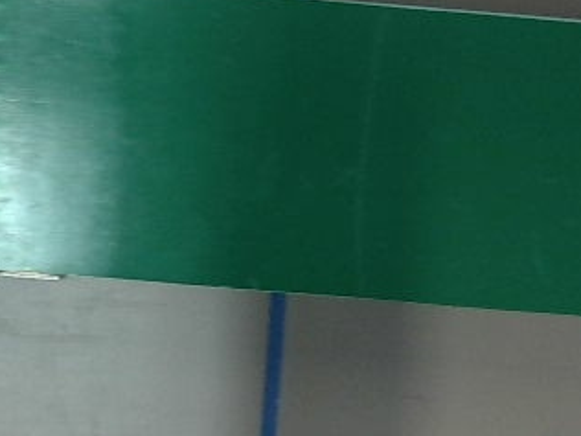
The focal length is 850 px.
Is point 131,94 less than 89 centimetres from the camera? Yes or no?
Yes.
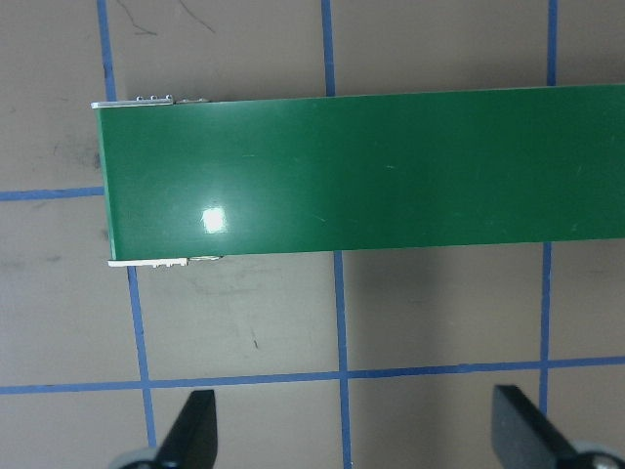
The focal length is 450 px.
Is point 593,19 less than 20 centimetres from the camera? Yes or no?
No.
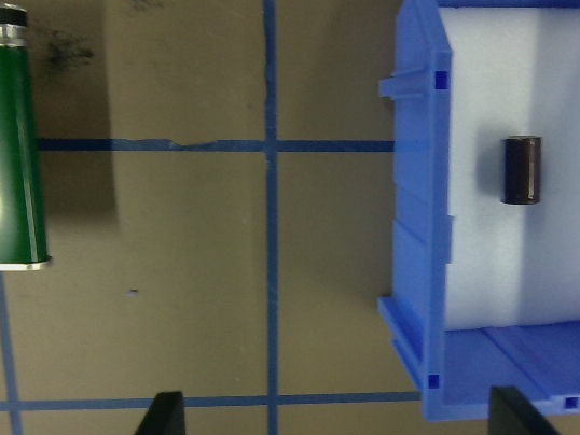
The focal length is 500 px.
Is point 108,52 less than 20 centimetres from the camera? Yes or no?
No.
